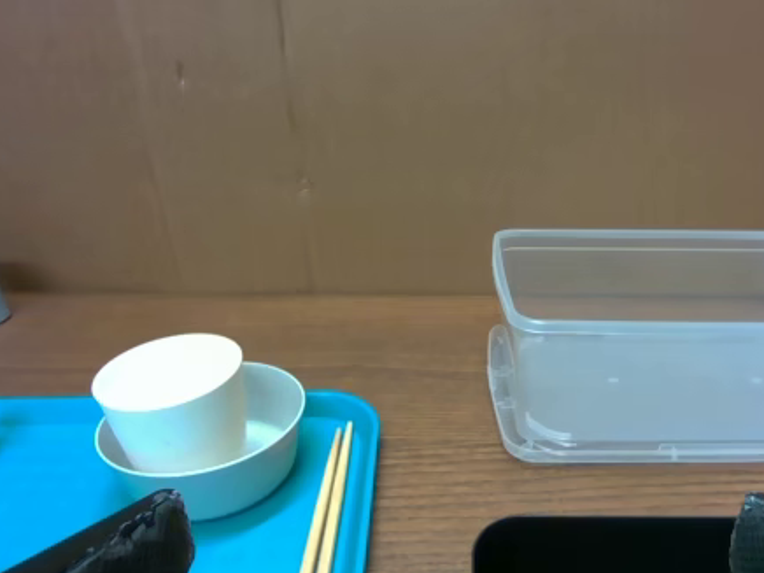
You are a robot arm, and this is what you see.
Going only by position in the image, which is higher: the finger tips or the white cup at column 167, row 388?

The white cup at column 167, row 388.

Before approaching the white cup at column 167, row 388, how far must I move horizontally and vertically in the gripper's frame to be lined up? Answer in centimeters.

16.3 left, 9.7 down

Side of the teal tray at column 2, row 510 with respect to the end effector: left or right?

left

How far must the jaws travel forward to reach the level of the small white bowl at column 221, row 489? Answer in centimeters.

17.7

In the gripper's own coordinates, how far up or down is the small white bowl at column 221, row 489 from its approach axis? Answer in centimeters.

15.3 down

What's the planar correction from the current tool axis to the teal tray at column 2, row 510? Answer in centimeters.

27.6 left, 17.8 down

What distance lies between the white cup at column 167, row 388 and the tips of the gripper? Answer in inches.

10.7

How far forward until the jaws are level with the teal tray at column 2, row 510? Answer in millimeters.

185

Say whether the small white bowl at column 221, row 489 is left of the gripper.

Yep.

